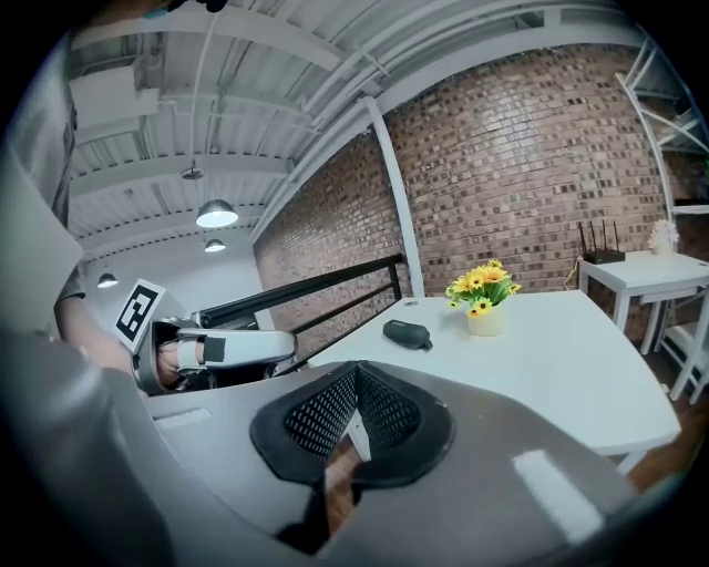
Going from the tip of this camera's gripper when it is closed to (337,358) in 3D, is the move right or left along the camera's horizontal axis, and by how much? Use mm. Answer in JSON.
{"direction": "left", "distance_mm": 47}

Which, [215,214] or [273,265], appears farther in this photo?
[273,265]

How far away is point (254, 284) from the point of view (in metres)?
5.307

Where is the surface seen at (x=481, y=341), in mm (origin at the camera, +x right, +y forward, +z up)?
(312, 345, -155)

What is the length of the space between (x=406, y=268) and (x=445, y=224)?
530mm

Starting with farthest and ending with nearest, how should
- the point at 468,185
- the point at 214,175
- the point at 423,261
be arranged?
the point at 214,175 → the point at 423,261 → the point at 468,185

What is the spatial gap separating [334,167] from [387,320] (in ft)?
6.604

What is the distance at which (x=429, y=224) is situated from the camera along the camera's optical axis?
1283 millimetres

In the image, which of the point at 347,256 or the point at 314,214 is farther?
the point at 314,214

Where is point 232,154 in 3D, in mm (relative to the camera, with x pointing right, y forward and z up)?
(-1819, 1775, 1839)

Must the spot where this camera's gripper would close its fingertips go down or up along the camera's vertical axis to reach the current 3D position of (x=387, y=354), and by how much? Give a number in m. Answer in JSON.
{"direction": "down", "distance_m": 0.150}

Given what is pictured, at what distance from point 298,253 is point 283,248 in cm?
73.3

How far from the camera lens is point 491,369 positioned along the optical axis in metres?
0.255

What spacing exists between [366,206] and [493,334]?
1629 mm

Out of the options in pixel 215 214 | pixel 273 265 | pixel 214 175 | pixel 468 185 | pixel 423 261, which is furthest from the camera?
pixel 273 265

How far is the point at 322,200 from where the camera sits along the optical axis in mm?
2140

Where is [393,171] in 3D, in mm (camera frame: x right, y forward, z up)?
(309, 1210, 886)

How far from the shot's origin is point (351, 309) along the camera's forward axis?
222.7 cm

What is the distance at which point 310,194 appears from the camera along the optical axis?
2.293 meters

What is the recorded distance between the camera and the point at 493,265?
37.3cm

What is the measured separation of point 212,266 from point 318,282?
216.69 inches

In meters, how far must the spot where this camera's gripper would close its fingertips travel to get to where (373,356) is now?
0.365

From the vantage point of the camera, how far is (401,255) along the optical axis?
1518 millimetres

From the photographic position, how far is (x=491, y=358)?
282 mm

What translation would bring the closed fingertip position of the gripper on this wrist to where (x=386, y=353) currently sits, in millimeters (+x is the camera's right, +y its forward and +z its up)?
(89, 321, -149)

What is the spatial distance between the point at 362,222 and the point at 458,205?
968mm

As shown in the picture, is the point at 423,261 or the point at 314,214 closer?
the point at 423,261
